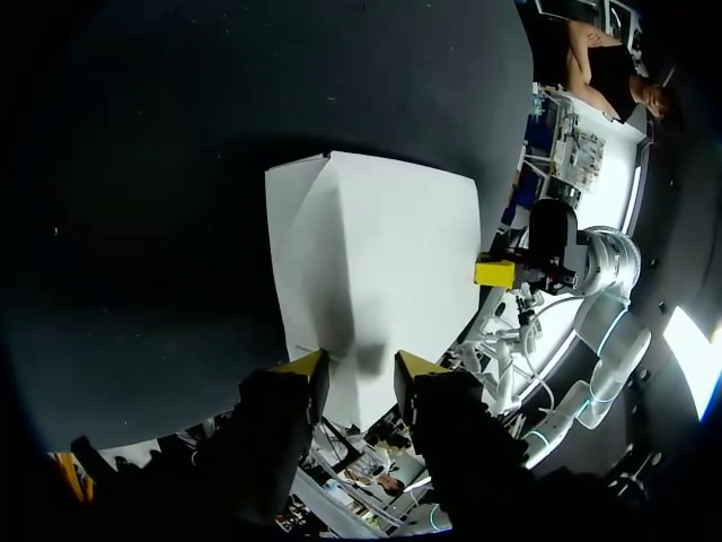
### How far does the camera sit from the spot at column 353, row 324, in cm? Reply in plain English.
Measured from the camera, the spot at column 353, row 324 is 10.3 centimeters away.

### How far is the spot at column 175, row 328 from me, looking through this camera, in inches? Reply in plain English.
In camera coordinates, the spot at column 175, row 328 has a depth of 3.9 inches.

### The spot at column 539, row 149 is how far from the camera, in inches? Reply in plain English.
Seen from the camera, the spot at column 539, row 149 lies at a depth of 113.1 inches.

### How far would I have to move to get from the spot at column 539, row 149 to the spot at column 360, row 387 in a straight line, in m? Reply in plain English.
The direct distance between the spot at column 539, row 149 and the spot at column 360, row 387 works out to 4.567 meters.

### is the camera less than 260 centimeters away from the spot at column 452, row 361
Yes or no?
yes

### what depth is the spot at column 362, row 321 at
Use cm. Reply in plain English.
From the viewpoint of this photo, the spot at column 362, row 321 is 10.6 centimeters away.

